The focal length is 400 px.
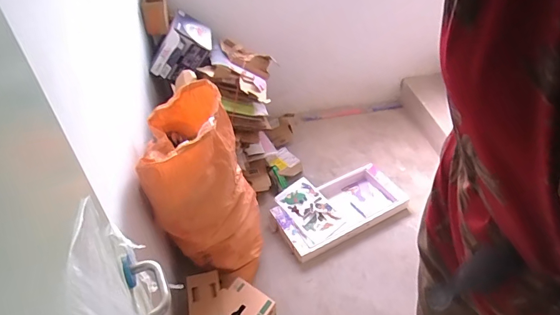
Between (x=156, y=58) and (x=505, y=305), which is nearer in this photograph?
(x=505, y=305)

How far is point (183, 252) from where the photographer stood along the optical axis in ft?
5.504

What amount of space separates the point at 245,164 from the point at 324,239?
0.598 m

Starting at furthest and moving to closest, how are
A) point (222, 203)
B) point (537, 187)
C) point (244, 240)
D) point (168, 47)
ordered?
point (168, 47) → point (244, 240) → point (222, 203) → point (537, 187)

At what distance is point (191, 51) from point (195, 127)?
565 millimetres

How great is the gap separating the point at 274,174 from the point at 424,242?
1.794 metres

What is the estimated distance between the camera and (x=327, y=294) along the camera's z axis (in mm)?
1813

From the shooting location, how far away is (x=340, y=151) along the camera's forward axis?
8.251 feet

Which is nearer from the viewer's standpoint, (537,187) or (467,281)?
(537,187)

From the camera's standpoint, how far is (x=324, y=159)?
2.488m

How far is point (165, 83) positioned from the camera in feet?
6.696

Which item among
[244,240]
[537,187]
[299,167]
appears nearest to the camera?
[537,187]

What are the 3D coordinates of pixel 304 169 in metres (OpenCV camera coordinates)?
(0.148, 0.073, 2.407)

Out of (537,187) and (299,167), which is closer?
(537,187)

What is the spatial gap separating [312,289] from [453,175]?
59.37 inches

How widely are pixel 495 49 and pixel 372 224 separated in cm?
192.9

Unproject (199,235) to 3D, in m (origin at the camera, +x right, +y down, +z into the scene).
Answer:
(-0.315, 0.303, 1.558)

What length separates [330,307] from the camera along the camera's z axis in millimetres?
1766

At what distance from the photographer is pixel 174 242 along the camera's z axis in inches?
64.25

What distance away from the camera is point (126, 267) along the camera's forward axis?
2.434ft

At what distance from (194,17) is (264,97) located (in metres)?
0.638

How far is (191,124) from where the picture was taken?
1.582m

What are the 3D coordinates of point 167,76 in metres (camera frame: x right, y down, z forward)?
(-0.564, -0.405, 2.004)
